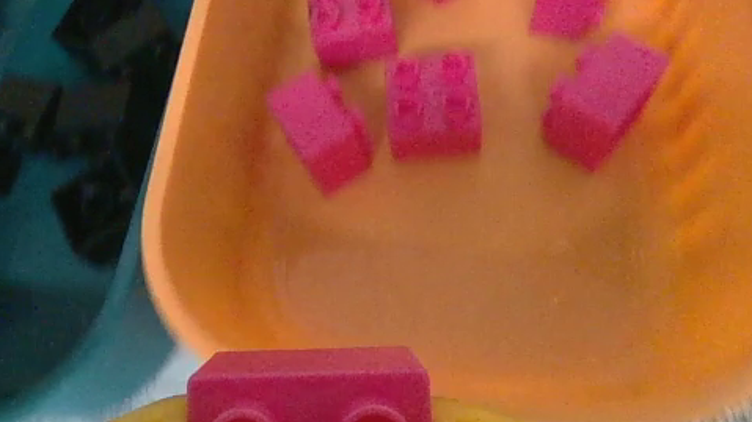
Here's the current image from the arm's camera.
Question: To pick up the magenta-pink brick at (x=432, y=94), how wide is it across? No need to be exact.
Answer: About 3 cm.

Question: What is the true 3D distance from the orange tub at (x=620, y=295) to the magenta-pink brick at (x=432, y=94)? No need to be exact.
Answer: About 9 cm.

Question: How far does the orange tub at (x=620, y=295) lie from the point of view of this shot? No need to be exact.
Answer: About 19 cm.

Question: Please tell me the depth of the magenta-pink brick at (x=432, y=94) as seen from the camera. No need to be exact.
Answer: About 21 cm.

